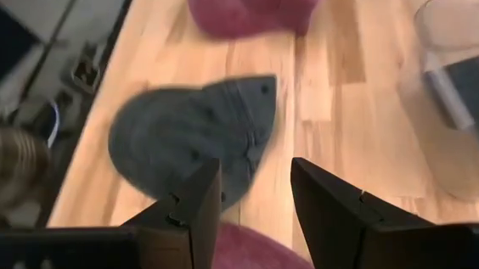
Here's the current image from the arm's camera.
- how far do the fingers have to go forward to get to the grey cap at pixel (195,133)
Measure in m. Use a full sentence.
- The grey cap at pixel (195,133) lies ahead of the gripper tips, along the gripper axis, by 0.196 m.
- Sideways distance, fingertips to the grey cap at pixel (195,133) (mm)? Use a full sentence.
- To line the gripper up with the grey cap at pixel (195,133), it needs to move 56 mm left.
